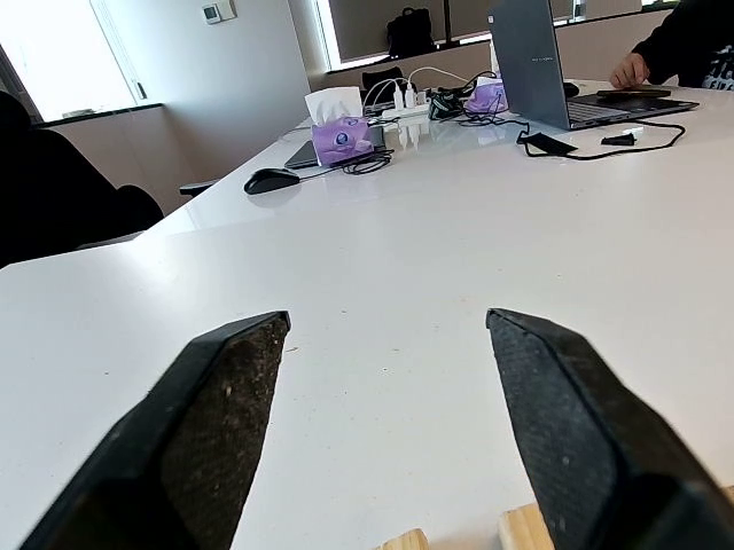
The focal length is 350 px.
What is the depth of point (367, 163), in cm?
77.0
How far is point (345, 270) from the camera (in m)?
0.36
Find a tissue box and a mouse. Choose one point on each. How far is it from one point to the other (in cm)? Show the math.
Tissue box: at (341, 136), depth ~ 71.6 cm
Mouse: at (272, 180), depth ~ 71.2 cm
Offset across the image ~ 16.8 cm
Depth offset = 71.6 - 71.2 = 0.4 cm
Distance = sqrt(offset across the image**2 + depth offset**2) = sqrt(16.8**2 + 0.4**2) = 16.8 cm
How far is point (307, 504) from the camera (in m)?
0.16
